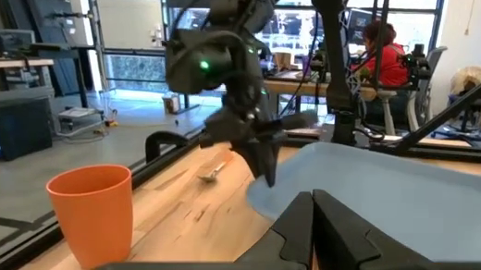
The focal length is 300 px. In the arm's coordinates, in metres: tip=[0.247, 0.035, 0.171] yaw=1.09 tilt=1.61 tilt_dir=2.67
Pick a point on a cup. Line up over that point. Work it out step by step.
Cup: pixel (102, 235)
Going straight down, the gripper lands: below the image
Error right in the image ~ -0.203 m
Error up in the image ~ 0.179 m
Image right, in the arm's axes = (cos(yaw), sin(yaw)) = (cos(1.09), sin(1.09)) = (0.462, 0.887)
Image up, in the arm's axes = (-sin(yaw), cos(yaw)) = (-0.887, 0.462)
Move = error right * image right + error up * image up = -0.203 * (0.462, 0.887) + 0.179 * (-0.887, 0.462) = (-0.253, -0.097) m
New position = tip + move = (0.247, 0.035) + (-0.253, -0.097) = (-0.006, -0.062) m
Distance to move = sqrt((-0.253)**2 + (-0.097)**2) = 0.271 m
Already lined up (within 0.02 m)? 0.271 >= 0.02, so no
